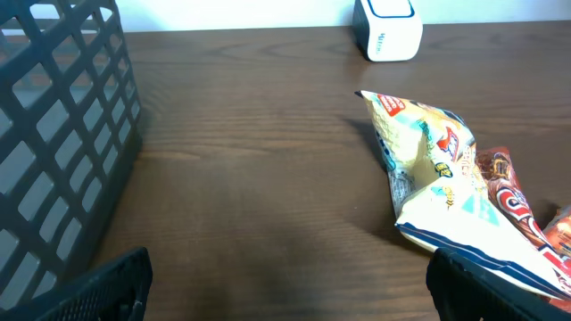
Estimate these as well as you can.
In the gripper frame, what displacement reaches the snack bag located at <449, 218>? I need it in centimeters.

10.3cm to the right, 4.0cm down, 7.7cm forward.

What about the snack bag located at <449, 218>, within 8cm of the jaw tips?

No.

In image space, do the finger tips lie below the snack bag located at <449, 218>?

Yes.

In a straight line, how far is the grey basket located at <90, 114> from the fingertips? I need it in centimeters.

Approx. 19.8cm.

